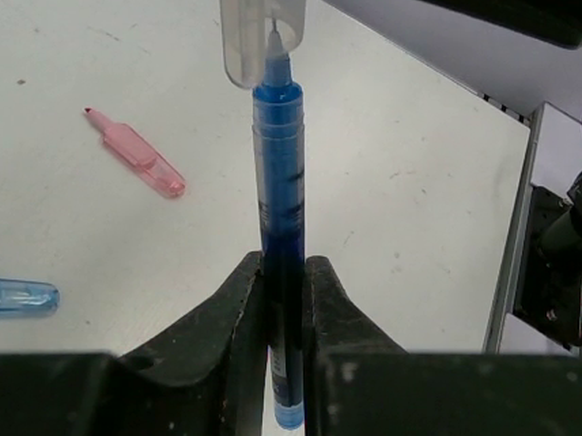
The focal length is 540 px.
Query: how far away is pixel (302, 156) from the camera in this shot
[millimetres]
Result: approximately 108 mm
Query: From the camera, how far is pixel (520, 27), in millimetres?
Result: approximately 96 mm
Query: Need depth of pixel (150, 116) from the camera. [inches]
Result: approximately 19.9 in
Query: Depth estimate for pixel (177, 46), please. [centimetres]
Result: approximately 57.4 cm
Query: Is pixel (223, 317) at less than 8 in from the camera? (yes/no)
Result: yes
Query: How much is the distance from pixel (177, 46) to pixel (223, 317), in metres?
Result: approximately 0.529 m
